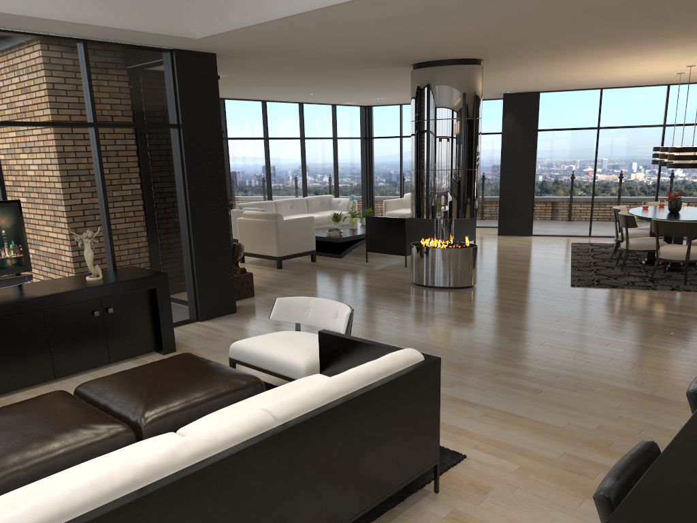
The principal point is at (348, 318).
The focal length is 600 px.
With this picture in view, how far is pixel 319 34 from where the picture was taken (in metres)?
5.29

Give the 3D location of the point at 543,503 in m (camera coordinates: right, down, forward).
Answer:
(0.98, 0.93, 3.03)

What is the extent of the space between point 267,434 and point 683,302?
243 inches

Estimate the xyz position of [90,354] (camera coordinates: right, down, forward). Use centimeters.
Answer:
(-216, 30, 503)

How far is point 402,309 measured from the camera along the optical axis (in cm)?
680

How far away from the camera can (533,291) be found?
749cm

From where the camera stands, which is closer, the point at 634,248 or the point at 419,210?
the point at 419,210

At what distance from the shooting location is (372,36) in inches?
215

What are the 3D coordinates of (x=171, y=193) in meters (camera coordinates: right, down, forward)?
(-1.80, -1.28, 6.12)

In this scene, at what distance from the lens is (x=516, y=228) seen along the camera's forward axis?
39.7 ft

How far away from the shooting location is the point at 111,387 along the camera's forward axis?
3456 mm

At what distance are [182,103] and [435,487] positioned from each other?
4615mm

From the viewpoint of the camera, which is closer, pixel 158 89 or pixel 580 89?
pixel 158 89

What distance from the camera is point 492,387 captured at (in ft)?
14.8

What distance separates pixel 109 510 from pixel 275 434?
24.9 inches

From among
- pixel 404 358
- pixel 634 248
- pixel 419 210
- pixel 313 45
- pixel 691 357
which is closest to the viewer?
pixel 404 358

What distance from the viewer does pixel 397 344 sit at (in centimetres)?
558

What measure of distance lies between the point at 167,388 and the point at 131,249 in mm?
2948

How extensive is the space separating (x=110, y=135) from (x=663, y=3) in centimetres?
473

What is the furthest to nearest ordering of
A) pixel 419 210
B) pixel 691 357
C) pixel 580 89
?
pixel 580 89 > pixel 419 210 > pixel 691 357

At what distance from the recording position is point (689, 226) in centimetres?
731

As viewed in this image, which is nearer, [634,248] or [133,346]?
[133,346]

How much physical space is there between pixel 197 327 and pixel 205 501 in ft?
14.7
